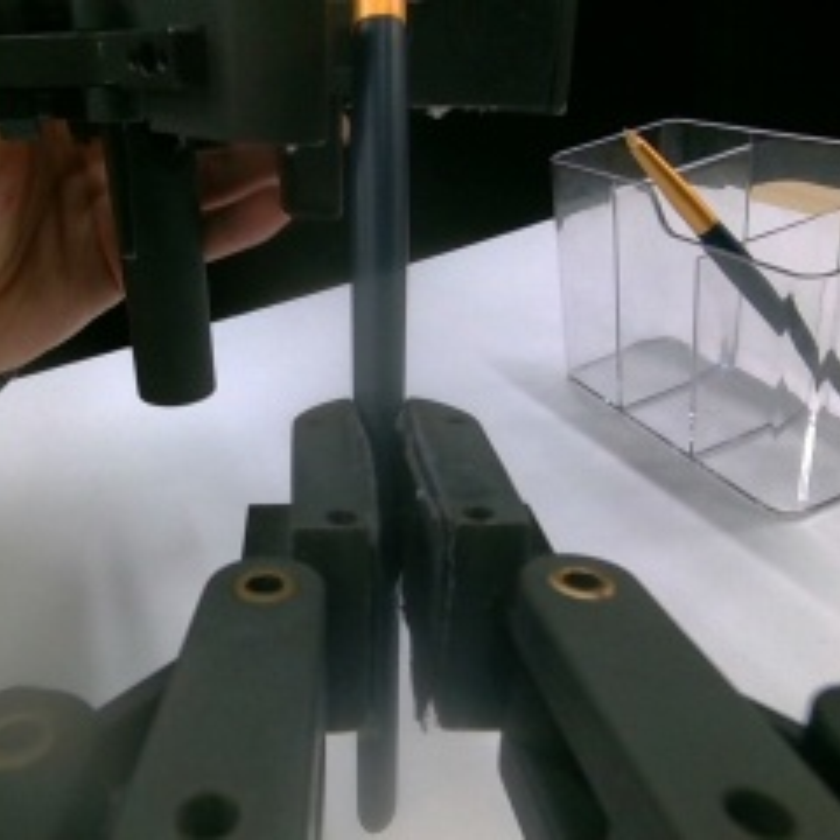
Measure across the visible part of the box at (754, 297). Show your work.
Actual span ≈ 12.2 cm
Opposite edges: (730, 481), (777, 134)
Apparent span = √((777 - 730)² + (481 - 134)²) = 350 px
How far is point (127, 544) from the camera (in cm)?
31.4
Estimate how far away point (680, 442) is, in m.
0.280
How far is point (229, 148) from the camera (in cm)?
20.6
